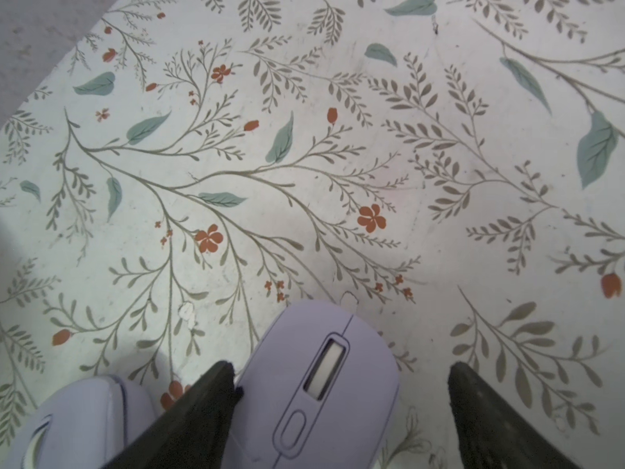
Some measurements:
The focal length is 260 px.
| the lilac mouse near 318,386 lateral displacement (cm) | 0.9 left |
